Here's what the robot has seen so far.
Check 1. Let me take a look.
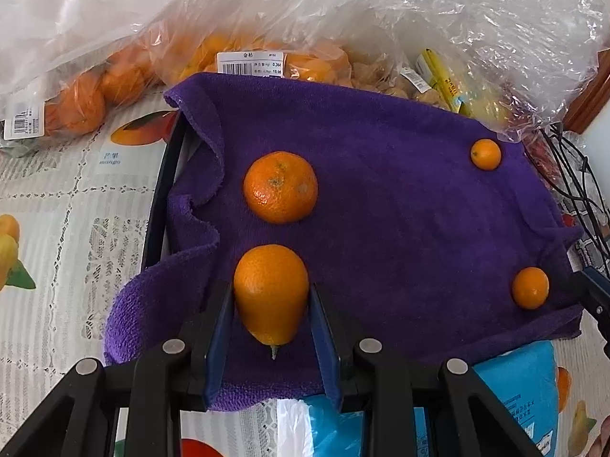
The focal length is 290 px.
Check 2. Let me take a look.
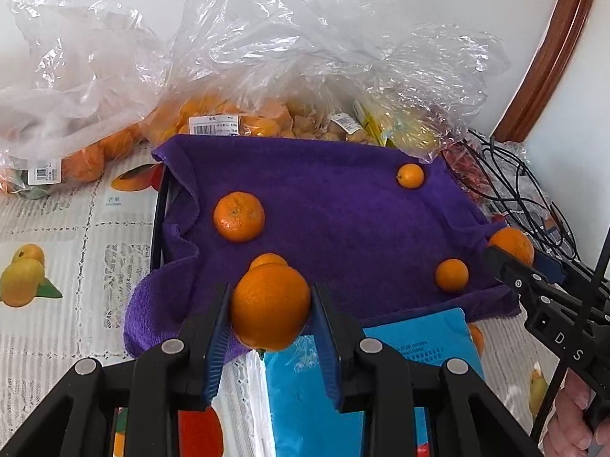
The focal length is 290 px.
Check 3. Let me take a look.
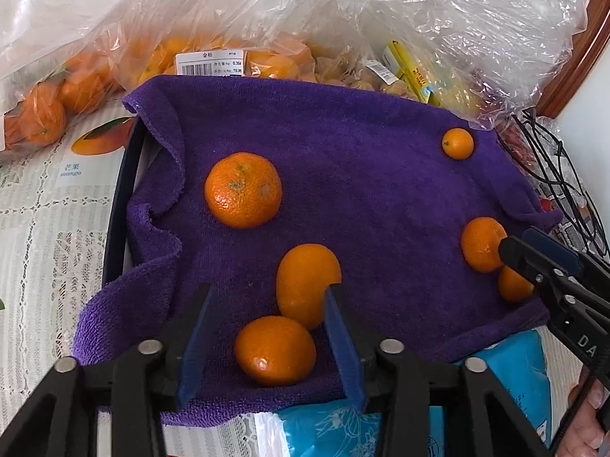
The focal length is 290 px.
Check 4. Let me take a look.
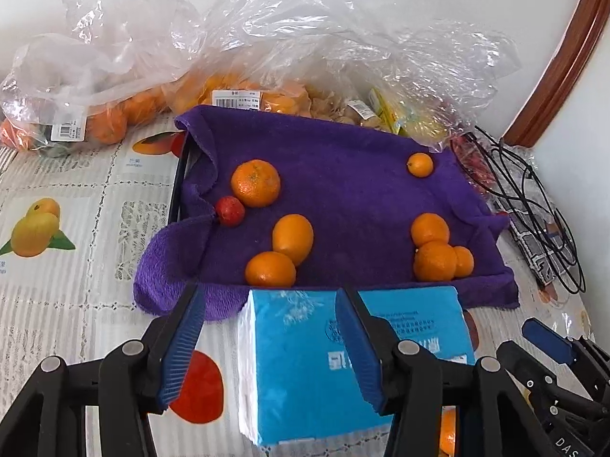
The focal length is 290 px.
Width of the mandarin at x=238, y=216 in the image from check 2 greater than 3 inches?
No
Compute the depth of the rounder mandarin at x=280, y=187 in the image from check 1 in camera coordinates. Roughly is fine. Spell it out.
Six inches
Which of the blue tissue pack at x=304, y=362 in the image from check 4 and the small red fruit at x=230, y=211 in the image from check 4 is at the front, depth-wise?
The blue tissue pack
